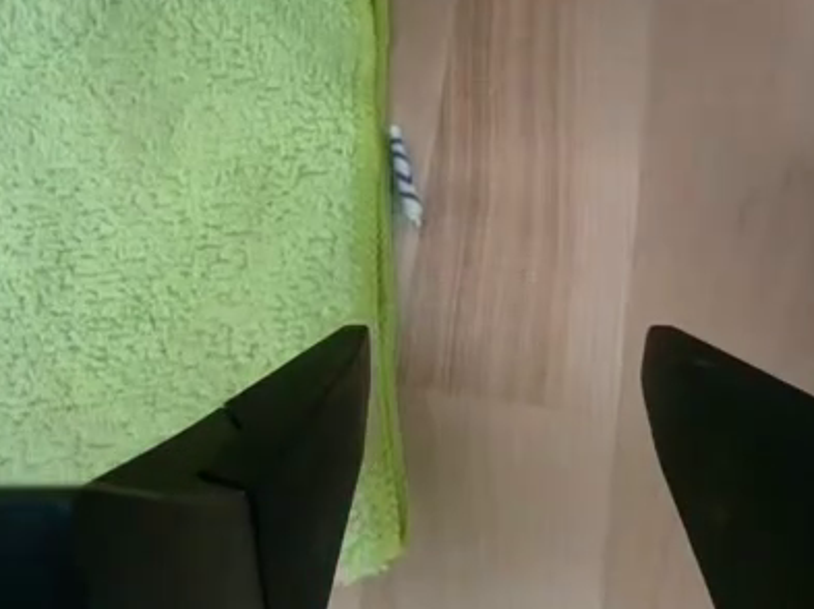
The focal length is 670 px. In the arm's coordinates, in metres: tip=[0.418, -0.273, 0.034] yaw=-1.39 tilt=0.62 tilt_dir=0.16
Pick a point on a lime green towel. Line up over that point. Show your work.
Lime green towel: pixel (67, 201)
Spot straight below the gripper: (493, 382)
Error right in the image ≈ -0.094 m
Error up in the image ≈ 0.041 m
Image right, in the arm's axes = (cos(yaw), sin(yaw)) = (cos(-1.39), sin(-1.39)) = (0.180, -0.984)
Image up, in the arm's axes = (-sin(yaw), cos(yaw)) = (0.984, 0.180)
Move = error right * image right + error up * image up = -0.094 * (0.180, -0.984) + 0.041 * (0.984, 0.180) = (0.023, 0.100) m
New position = tip + move = (0.418, -0.273) + (0.023, 0.100) = (0.441, -0.173) m
Distance to move = sqrt(0.023^2 + 0.100^2) = 0.103 m
Already lined up (within 0.02 m)? 0.103 >= 0.02, so no
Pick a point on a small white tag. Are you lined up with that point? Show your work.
Small white tag: pixel (404, 179)
Spot straight below the gripper: (493, 382)
Error right in the image ≈ -0.018 m
Error up in the image ≈ 0.045 m
Image right, in the arm's axes = (cos(yaw), sin(yaw)) = (cos(-1.39), sin(-1.39)) = (0.180, -0.984)
Image up, in the arm's axes = (-sin(yaw), cos(yaw)) = (0.984, 0.180)
Move = error right * image right + error up * image up = -0.018 * (0.180, -0.984) + 0.045 * (0.984, 0.180) = (0.041, 0.026) m
New position = tip + move = (0.418, -0.273) + (0.041, 0.026) = (0.459, -0.247) m
Distance to move = sqrt(0.041^2 + 0.026^2) = 0.049 m
Lined up (within 0.02 m)? 0.049 >= 0.02, so no
